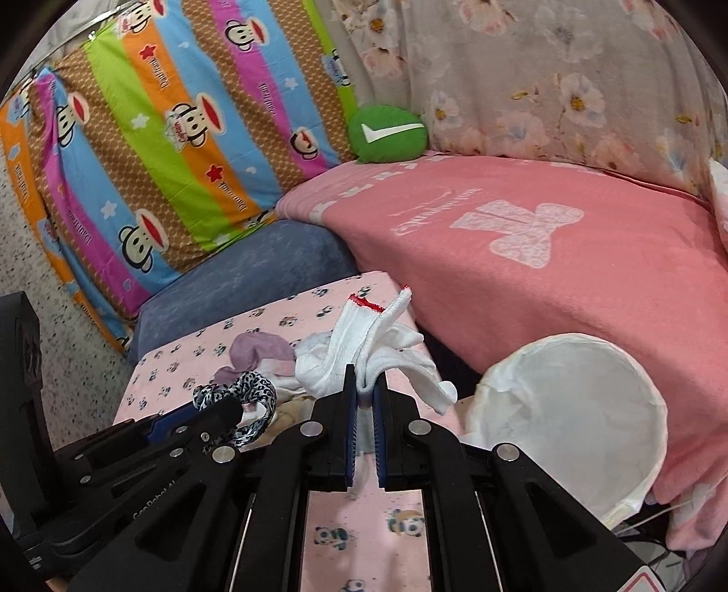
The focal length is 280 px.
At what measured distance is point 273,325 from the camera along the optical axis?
0.50 m

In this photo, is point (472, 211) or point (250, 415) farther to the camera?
point (472, 211)

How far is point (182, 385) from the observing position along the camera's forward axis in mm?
434

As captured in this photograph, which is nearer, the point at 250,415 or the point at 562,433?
the point at 250,415

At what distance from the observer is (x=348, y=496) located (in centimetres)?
23.9

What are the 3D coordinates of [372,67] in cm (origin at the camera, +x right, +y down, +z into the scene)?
(3.1, -104.8, 90.4)

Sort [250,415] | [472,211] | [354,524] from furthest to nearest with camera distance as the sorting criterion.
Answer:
[472,211]
[354,524]
[250,415]

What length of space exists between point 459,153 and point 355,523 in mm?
1252

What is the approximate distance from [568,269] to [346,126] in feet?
3.76

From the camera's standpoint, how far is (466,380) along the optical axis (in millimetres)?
566

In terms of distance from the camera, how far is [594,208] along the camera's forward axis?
0.44 meters

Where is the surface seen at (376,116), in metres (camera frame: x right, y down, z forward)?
(0.046, -0.852, 1.058)

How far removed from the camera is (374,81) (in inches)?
38.21

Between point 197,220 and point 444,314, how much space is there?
0.89 m

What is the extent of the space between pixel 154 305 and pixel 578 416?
1.17 meters

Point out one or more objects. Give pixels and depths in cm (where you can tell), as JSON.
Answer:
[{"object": "striped monkey-print quilt", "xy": [159, 137], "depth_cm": 62.1}, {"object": "white bag", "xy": [568, 410], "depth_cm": 33.8}, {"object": "pink blanket", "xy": [546, 254], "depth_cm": 37.8}, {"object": "red-stitched cuff", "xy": [364, 336]}]

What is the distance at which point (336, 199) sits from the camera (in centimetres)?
84.9

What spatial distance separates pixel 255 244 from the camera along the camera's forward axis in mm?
940
